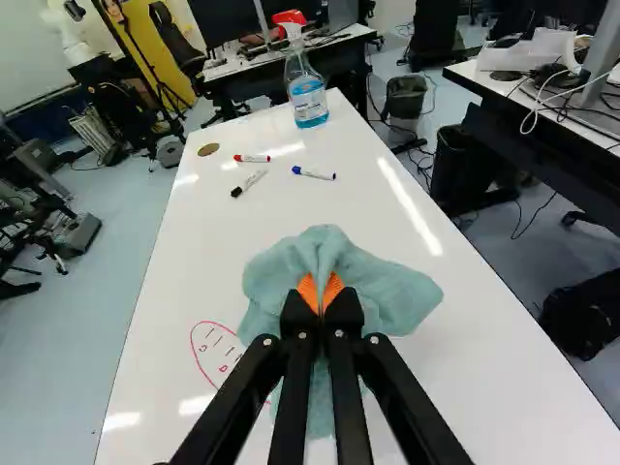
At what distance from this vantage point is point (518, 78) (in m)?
0.68

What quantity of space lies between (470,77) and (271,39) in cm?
145.1

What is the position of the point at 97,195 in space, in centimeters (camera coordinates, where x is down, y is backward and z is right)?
(-49.1, -239.1, -235.4)

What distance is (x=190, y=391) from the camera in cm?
30.7

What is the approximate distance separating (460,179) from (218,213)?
1.22m

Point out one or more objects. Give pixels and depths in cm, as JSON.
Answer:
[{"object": "spray bottle", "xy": [307, 92], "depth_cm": 65.3}, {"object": "white table", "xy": [466, 379], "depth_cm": 26.7}]

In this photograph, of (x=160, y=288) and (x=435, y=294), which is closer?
(x=435, y=294)

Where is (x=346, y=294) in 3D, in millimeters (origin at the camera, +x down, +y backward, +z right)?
(37, -161, 18)

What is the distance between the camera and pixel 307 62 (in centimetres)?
62.7

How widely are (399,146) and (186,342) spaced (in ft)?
6.42

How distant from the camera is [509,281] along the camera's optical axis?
1.09 m

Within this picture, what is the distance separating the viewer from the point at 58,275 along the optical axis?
1.70 m

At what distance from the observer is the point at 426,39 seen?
267.9 cm

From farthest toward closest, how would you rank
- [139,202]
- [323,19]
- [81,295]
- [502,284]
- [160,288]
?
1. [139,202]
2. [323,19]
3. [81,295]
4. [160,288]
5. [502,284]

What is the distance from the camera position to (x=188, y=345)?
34.8 centimetres

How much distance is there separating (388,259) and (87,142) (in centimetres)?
403.3

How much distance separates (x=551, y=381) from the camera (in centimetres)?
25.0

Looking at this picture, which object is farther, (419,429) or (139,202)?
(139,202)
